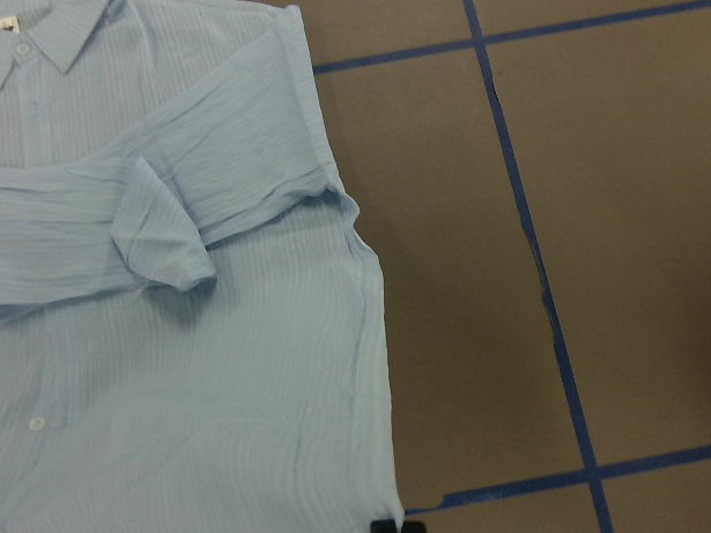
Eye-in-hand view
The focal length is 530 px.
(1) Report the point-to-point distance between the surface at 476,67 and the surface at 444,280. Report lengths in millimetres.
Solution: approx. 213 mm
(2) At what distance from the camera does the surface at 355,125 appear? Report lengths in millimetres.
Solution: approx. 501 mm
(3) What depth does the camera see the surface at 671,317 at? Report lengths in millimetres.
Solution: approx. 449 mm
